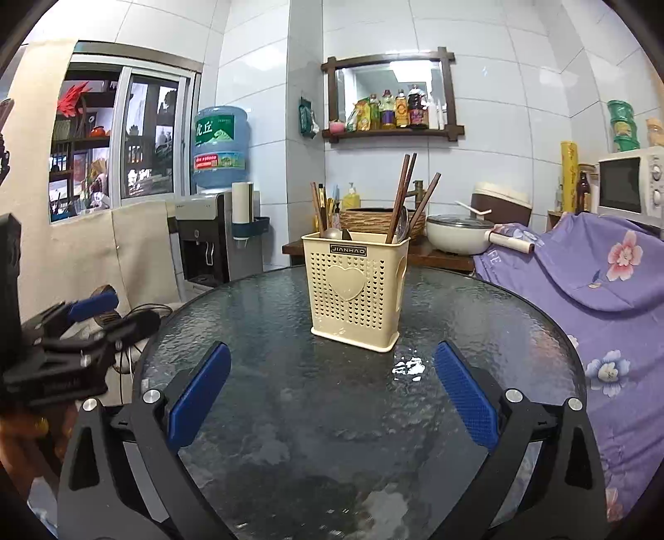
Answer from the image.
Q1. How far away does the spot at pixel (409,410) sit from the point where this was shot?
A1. 239 millimeters

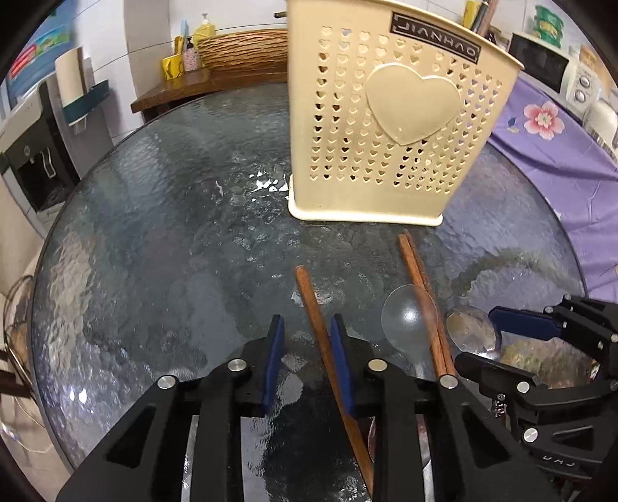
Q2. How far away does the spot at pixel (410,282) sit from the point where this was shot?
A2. 154 millimeters

